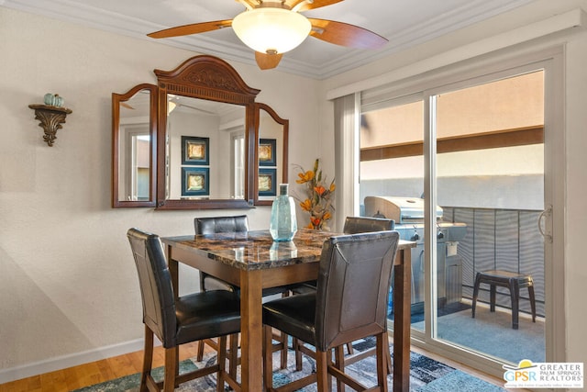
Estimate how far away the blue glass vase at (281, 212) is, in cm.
209.6
